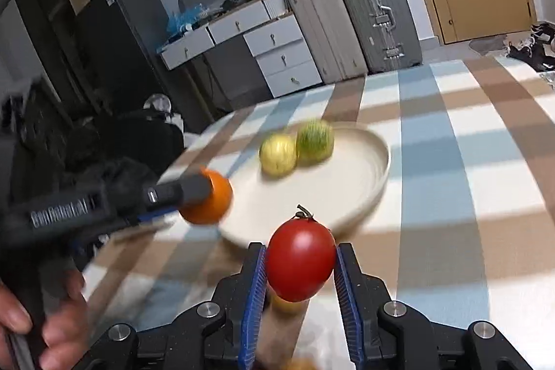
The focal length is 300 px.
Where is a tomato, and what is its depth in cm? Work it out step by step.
Location: (299, 262)
Edge pixels: (272, 289), (325, 227)
Size in pixels = sqrt((325 - 272)**2 + (289 - 227)**2) = 82 px
Real size ~ 3.3 cm
Depth = focal length * real size / size in pixels = 300 * 3.3 / 82 = 12.1 cm
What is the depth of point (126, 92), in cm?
213.4
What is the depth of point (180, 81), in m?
2.192
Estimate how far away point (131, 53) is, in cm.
189.3
